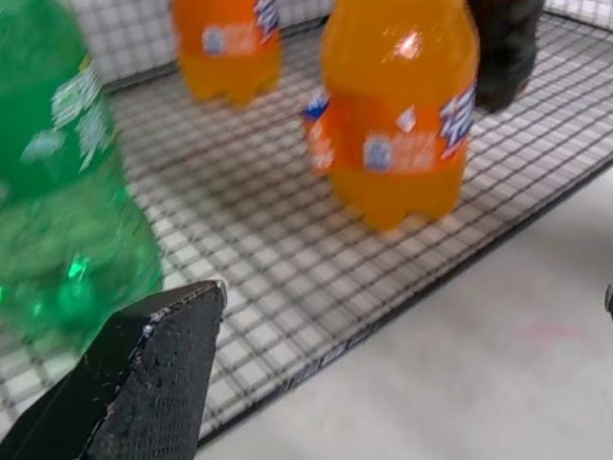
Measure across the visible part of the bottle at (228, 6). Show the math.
Actual size ≈ 5.7 cm
Edge pixels: (172, 10), (276, 3)
Apparent size = √((276 - 172)² + (10 - 3)²) = 104 px
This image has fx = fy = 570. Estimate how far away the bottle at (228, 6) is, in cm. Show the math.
Depth = focal length · actual size / apparent size = 570 · 5.7 / 104 = 31.2 cm
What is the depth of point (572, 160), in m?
0.300
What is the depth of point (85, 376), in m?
0.066
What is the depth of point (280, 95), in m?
0.362
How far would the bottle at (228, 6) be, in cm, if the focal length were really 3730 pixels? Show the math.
Depth = focal length · actual size / apparent size = 3730 · 5.7 / 104 = 204.4 cm
